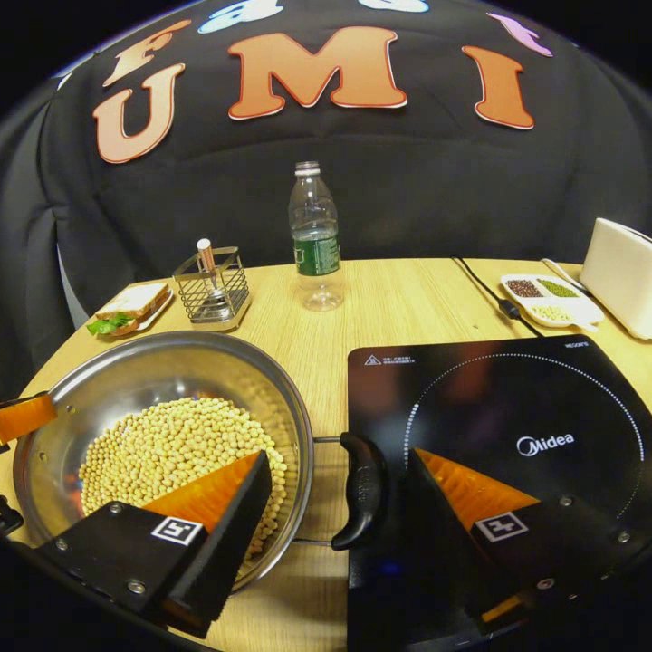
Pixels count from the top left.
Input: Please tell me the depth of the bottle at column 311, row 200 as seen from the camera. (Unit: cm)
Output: 34.2cm
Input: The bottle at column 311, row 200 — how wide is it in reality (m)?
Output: 0.063m
